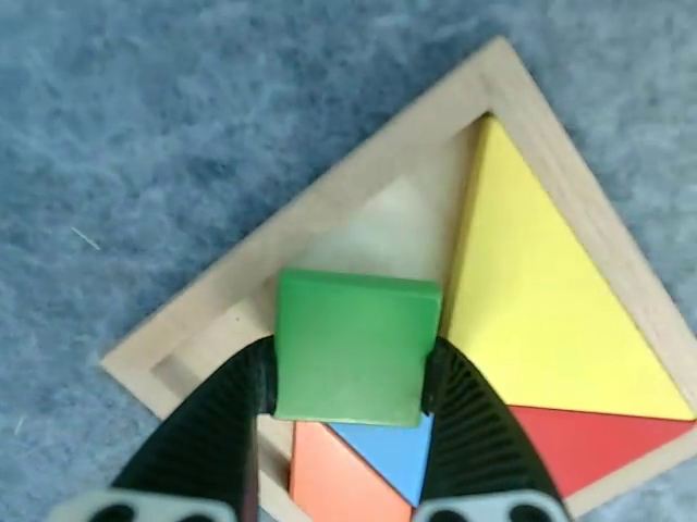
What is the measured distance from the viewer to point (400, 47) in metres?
0.10

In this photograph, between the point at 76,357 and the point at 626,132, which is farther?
the point at 76,357

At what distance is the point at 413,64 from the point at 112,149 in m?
0.07

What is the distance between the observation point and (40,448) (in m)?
0.14

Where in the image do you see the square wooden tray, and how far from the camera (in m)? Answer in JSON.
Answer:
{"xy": [358, 186], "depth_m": 0.107}

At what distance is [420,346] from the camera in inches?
4.34

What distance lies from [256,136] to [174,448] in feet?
0.22

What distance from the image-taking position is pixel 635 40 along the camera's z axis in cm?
10.4

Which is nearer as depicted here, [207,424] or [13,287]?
[207,424]

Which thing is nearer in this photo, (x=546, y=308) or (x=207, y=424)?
(x=207, y=424)

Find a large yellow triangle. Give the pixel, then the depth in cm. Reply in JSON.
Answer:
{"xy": [534, 305], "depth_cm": 11.6}

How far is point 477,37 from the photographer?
103 millimetres

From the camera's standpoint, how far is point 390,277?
0.11 meters

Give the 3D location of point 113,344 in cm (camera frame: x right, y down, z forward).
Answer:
(-6.5, 2.2, 13.0)

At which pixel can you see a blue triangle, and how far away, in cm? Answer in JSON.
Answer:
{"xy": [392, 451], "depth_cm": 13.1}

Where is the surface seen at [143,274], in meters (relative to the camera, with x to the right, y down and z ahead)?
(-0.054, 0.003, 0.123)

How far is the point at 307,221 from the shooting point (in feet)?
0.36

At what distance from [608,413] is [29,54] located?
160 millimetres

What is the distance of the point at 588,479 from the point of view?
135 mm
